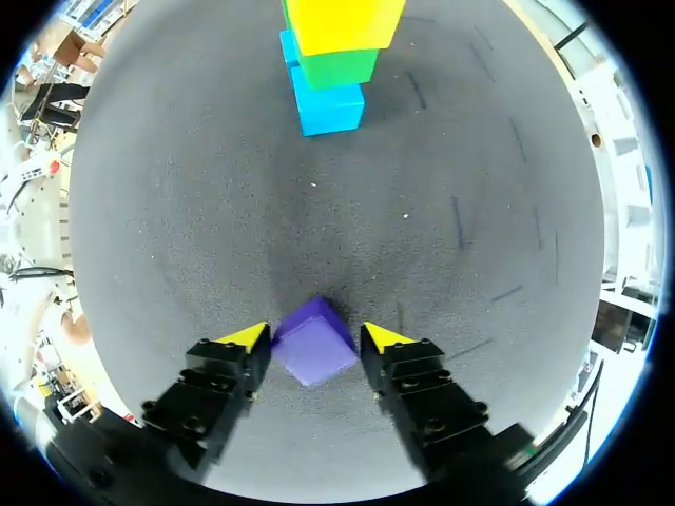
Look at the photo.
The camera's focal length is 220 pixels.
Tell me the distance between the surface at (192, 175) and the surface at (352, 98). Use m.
About 0.10 m
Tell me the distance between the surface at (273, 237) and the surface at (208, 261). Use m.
About 0.05 m
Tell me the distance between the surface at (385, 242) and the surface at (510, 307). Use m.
About 0.11 m
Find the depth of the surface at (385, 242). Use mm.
About 117 mm
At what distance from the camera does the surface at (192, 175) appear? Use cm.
About 12 cm
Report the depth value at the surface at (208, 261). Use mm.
About 123 mm
